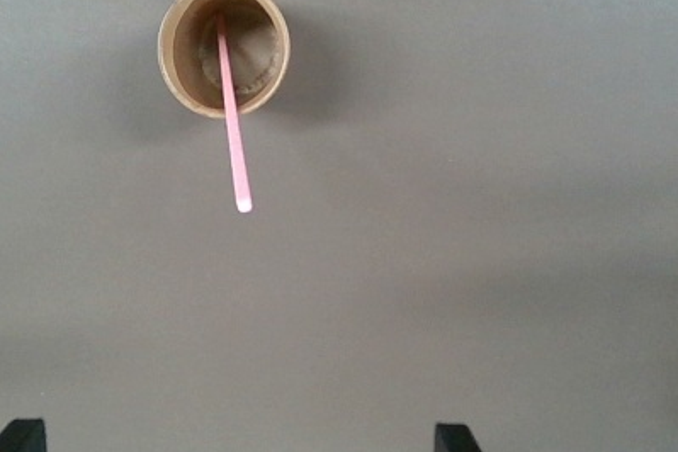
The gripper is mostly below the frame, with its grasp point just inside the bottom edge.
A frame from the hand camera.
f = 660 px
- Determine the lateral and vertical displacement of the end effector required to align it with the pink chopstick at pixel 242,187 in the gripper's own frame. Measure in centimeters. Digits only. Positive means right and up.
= -1.3, 4.3
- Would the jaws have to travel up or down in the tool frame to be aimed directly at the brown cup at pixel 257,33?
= up
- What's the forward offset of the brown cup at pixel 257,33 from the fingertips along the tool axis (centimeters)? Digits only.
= 36.4
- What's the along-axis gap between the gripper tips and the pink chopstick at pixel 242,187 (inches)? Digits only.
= 7.6
